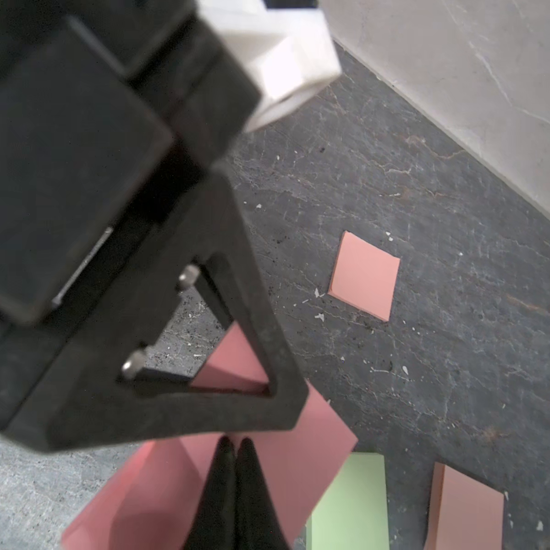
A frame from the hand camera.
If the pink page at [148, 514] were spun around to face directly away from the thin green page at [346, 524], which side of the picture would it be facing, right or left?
Left
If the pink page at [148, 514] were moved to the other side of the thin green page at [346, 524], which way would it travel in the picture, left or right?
Right
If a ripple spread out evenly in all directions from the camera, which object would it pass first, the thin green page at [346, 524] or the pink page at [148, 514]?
The pink page
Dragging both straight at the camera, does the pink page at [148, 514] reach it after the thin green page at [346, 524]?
No
